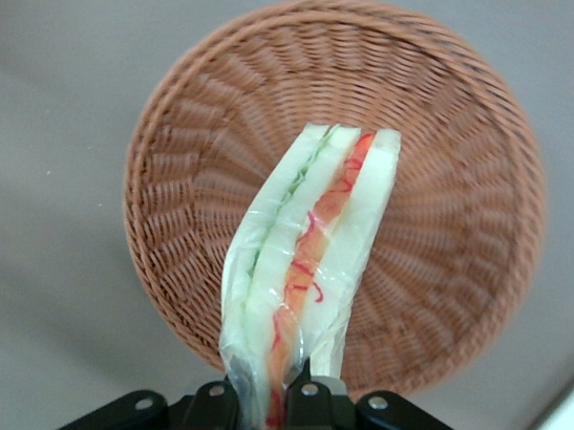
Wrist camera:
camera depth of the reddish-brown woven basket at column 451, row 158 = 29.6 cm
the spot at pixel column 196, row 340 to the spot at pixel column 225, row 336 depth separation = 19.1 cm
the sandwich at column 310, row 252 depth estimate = 14.9 cm
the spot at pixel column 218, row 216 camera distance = 34.0 cm
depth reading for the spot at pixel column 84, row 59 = 34.0 cm
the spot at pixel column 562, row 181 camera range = 30.0 cm
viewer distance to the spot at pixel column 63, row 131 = 35.8 cm
